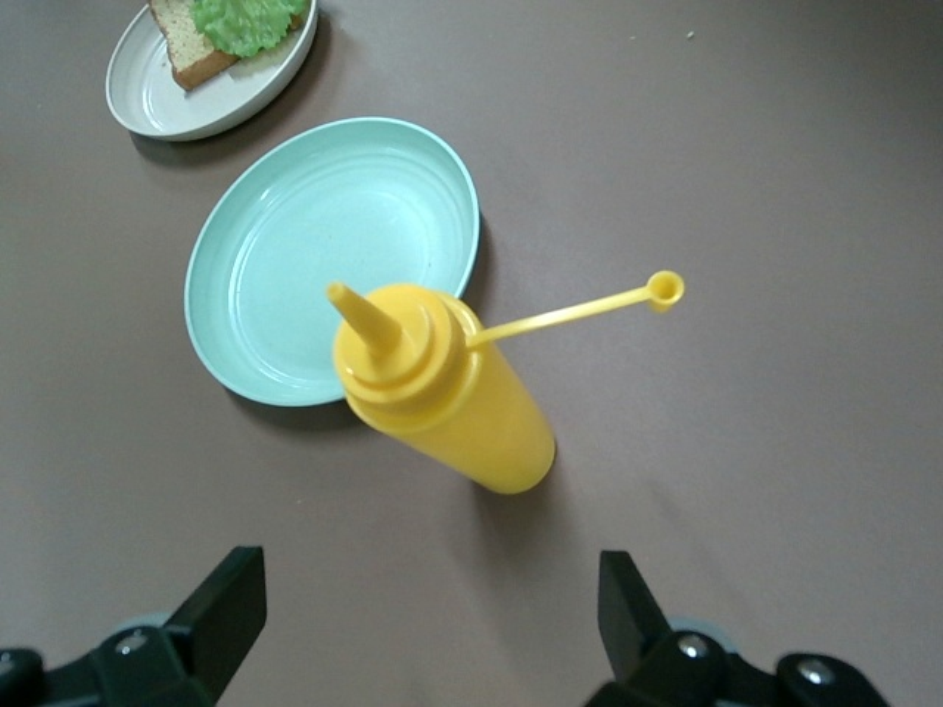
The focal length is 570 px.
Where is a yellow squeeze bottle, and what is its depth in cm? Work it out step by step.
Pixel: (447, 396)
Opposite edges: (405, 442), (473, 313)
Size in the image = sqrt((473 - 405)**2 + (442 - 313)**2) = 146 px
Physical size ~ 4.4 cm
Depth = focal length * physical size / size in the image = 570 * 4.4 / 146 = 17.2 cm
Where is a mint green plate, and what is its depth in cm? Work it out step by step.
Pixel: (364, 202)
Opposite edges: (204, 362), (450, 147)
Size in the image = sqrt((450 - 204)**2 + (362 - 147)**2) = 327 px
Physical size ~ 19.7 cm
Depth = focal length * physical size / size in the image = 570 * 19.7 / 327 = 34.3 cm
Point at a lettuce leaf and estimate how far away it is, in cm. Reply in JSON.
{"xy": [243, 28], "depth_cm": 44.9}
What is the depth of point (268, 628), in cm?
29.8
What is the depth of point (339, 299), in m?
0.138
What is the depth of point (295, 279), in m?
0.371
